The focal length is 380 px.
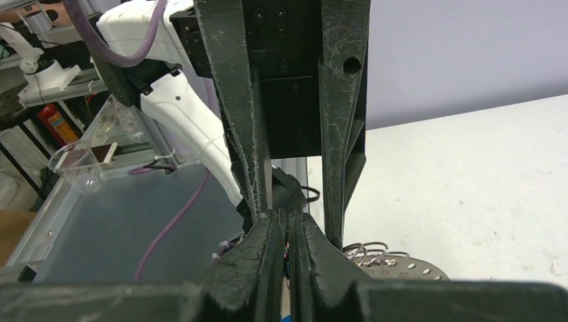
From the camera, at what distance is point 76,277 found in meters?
0.66

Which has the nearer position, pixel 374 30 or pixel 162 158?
pixel 374 30

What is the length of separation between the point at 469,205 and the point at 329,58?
0.51 metres

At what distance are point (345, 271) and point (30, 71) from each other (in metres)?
1.46

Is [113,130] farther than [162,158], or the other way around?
[113,130]

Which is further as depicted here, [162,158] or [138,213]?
[162,158]

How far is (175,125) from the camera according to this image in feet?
1.67

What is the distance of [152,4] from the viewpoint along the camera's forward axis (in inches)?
16.17

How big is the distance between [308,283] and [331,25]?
0.12m

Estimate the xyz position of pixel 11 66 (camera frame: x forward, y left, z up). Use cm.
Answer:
(246.9, 174.4, 60.4)

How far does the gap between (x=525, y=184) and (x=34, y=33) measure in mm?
1002

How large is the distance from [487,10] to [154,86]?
1.813 ft

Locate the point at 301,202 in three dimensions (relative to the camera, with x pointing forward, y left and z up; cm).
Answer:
(51.0, -2.4, -5.7)

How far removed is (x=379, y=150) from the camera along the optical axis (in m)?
0.72

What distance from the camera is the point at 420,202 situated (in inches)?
23.94

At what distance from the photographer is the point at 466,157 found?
659 mm

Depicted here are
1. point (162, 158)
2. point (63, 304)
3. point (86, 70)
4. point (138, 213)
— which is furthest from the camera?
point (86, 70)

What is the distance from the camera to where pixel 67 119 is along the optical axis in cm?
225.3

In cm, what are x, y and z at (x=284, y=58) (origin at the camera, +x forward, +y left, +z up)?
(18.4, -0.1, 4.9)

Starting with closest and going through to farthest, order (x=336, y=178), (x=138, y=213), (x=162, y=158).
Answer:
1. (x=336, y=178)
2. (x=138, y=213)
3. (x=162, y=158)

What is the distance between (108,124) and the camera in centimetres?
103.5

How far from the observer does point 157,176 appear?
824 millimetres

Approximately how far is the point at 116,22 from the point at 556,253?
0.62 metres
